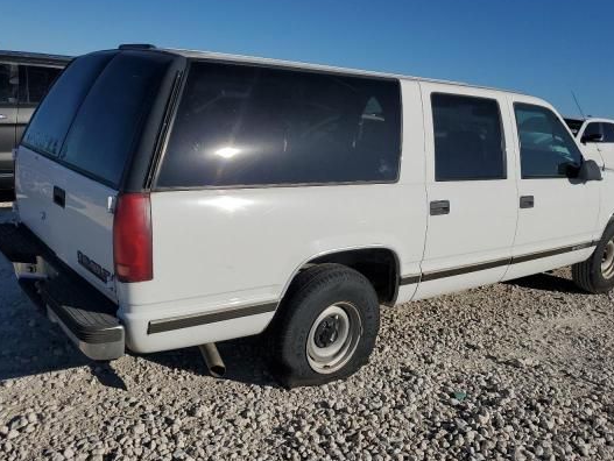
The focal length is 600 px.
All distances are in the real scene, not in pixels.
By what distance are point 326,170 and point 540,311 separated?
292cm

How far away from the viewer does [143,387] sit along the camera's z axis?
347cm

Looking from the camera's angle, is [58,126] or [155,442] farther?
[58,126]

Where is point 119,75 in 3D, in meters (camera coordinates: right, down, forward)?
(-1.00, -0.83, 3.22)

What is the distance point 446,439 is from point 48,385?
2.21 meters

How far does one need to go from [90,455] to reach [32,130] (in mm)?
2226

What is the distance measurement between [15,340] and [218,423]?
1.62 m

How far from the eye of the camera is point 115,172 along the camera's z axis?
2807 mm

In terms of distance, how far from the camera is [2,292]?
183 inches

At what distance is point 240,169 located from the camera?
297 cm

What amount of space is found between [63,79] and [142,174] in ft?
5.26

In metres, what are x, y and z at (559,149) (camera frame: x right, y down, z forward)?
(2.11, -0.68, 4.93)

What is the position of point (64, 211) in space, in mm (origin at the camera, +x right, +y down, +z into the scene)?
(-1287, -103, 3234)

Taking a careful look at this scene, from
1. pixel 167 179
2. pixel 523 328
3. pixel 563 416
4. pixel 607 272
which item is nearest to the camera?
pixel 167 179

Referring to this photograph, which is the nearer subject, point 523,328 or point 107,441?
point 107,441

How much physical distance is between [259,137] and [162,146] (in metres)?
0.52

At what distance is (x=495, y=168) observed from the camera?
168 inches

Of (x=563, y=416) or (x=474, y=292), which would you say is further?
(x=474, y=292)

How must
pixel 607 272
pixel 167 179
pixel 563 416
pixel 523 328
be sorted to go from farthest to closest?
pixel 607 272 > pixel 523 328 > pixel 563 416 > pixel 167 179

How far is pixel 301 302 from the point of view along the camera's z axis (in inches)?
127

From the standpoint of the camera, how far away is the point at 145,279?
2717mm

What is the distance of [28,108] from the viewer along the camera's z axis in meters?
7.28

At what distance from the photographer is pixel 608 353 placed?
439cm
